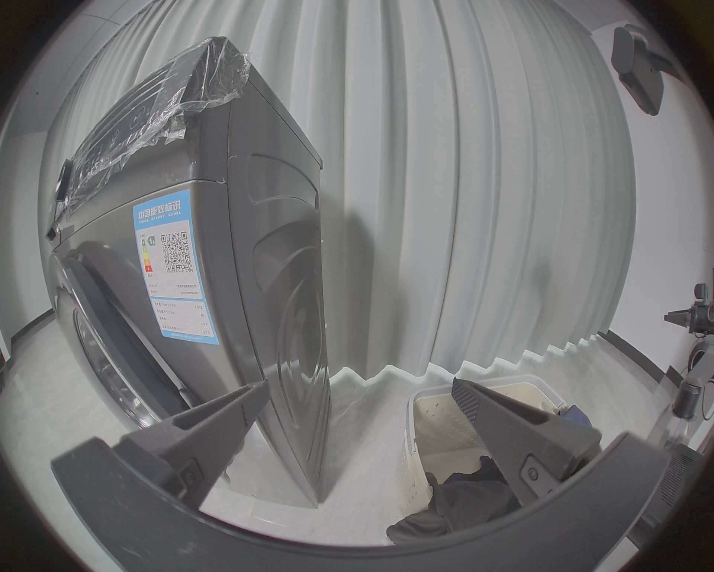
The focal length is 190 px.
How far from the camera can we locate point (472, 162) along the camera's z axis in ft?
1.836

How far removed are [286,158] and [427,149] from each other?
21.80 inches

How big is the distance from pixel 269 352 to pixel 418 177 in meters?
0.675

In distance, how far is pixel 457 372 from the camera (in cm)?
83.6

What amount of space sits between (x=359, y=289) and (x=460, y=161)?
61.2cm

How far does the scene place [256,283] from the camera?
166 mm

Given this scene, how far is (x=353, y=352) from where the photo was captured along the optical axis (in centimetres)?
79.6

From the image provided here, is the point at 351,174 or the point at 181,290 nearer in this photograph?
the point at 181,290

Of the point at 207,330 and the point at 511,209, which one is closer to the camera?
the point at 207,330

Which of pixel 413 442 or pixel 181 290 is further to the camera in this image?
pixel 413 442

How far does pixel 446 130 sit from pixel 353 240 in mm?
490

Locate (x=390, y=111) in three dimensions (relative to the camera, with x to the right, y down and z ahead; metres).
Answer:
(0.107, -0.552, 0.480)

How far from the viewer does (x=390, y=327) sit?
77.3 cm

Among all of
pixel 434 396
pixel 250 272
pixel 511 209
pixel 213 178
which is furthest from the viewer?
pixel 511 209

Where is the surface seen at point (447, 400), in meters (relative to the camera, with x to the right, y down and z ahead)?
(0.210, 0.265, 0.384)

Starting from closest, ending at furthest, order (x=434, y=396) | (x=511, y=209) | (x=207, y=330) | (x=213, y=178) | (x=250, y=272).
(x=213, y=178) → (x=207, y=330) → (x=250, y=272) → (x=434, y=396) → (x=511, y=209)

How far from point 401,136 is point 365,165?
0.575 feet

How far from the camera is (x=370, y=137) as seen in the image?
1.686 ft

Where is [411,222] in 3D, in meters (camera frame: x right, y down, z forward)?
(0.197, -0.226, 0.659)

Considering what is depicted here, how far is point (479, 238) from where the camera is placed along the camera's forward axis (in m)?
0.623

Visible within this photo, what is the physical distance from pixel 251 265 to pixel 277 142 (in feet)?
0.481

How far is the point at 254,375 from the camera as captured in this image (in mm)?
156

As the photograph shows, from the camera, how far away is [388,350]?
816 millimetres
